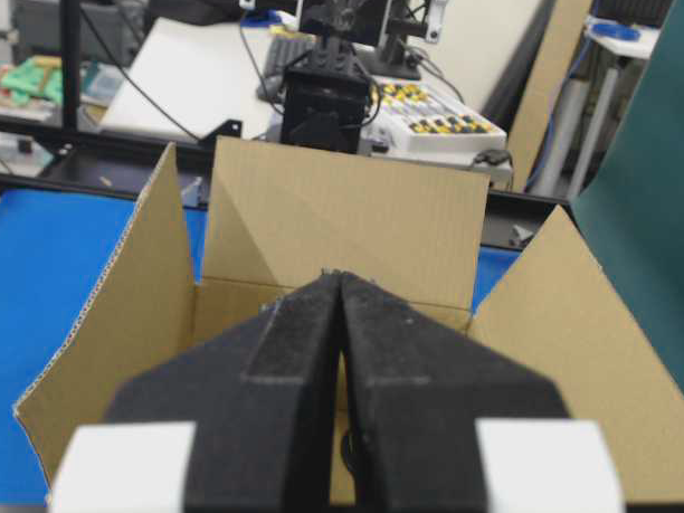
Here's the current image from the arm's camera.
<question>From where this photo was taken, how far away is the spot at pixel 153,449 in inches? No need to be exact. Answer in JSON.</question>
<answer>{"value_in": 3}</answer>
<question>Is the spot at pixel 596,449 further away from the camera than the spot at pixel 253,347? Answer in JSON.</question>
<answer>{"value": false}</answer>
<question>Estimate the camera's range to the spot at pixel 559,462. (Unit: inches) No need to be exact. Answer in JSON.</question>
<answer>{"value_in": 3}</answer>
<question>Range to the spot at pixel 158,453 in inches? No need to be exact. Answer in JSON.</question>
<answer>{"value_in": 3}</answer>
